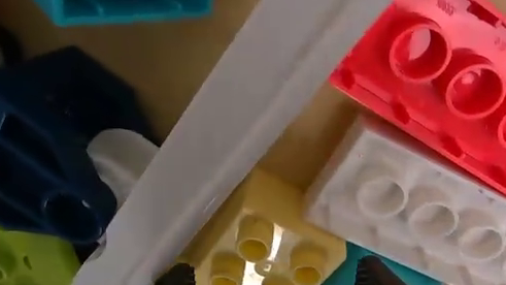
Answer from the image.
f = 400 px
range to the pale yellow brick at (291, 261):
0.110 meters
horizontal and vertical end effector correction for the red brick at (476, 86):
Right 0.047 meters, up 0.042 meters
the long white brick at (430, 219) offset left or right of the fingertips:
Right 0.042 meters
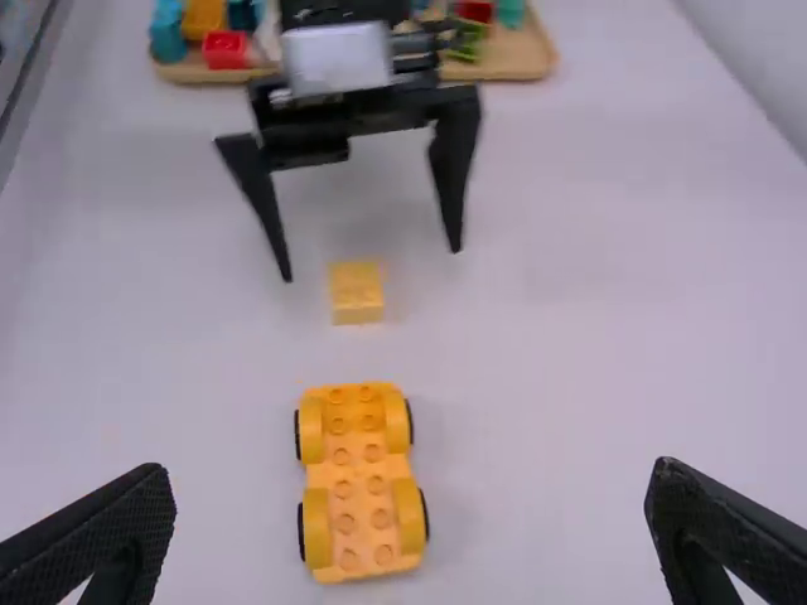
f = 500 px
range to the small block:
0.302 meters
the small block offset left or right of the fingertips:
Left 0.031 meters
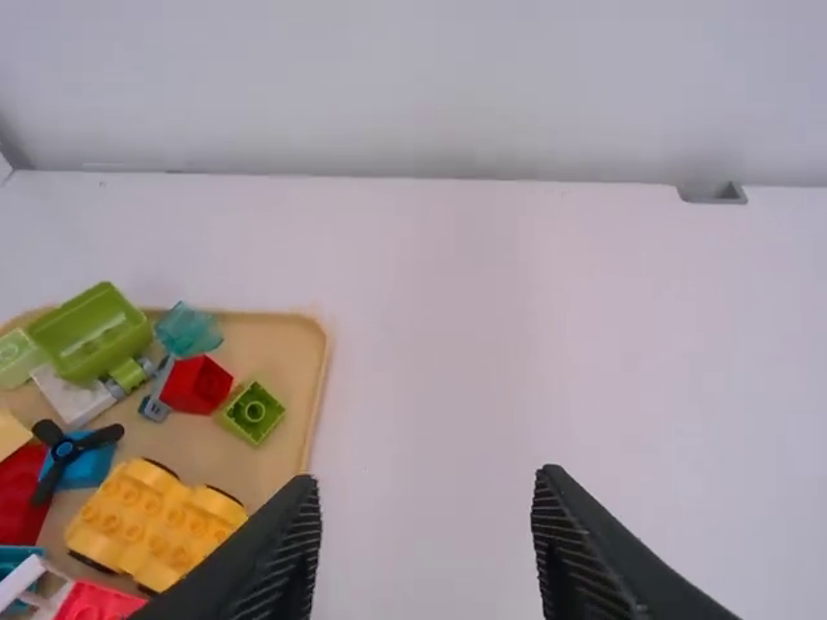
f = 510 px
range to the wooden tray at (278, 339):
0.395 meters
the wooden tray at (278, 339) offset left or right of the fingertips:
Left 0.115 meters
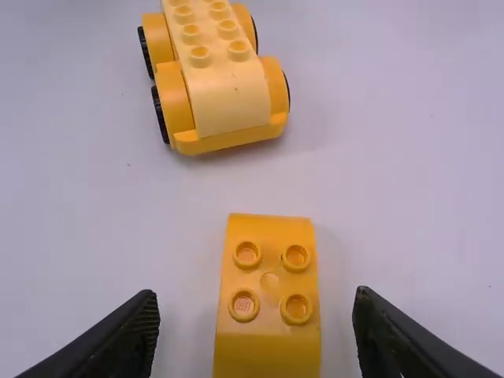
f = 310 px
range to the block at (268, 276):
0.097 meters
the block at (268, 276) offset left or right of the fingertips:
Right 0.004 meters
